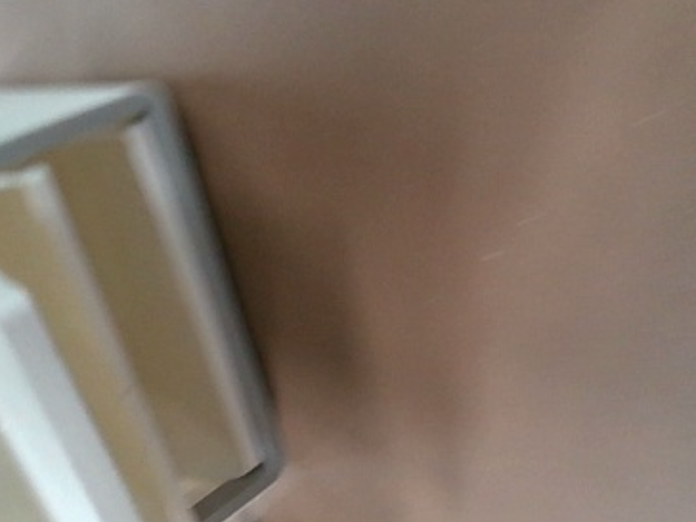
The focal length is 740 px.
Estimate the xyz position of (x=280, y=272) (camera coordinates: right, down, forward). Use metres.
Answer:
(-0.038, 0.007, 0.414)

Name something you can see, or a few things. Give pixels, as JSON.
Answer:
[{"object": "drawer", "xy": [85, 391]}]

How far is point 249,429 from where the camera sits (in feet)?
1.633

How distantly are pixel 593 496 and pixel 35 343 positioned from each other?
22.4 cm

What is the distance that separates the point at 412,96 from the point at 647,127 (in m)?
0.094

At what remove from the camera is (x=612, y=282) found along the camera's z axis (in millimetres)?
249

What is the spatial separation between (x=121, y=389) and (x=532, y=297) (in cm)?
24.3

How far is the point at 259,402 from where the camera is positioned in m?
0.494

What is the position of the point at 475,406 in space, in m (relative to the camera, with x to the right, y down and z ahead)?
(0.057, 0.066, 0.332)

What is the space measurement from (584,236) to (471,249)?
53 millimetres

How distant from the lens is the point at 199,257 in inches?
17.53

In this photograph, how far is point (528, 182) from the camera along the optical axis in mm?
259

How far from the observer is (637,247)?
9.33 inches

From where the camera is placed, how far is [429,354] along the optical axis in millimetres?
342

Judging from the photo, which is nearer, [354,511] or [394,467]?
[394,467]

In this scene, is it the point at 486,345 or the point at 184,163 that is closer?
the point at 486,345

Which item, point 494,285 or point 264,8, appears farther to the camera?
point 264,8

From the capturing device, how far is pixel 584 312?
10.37 inches
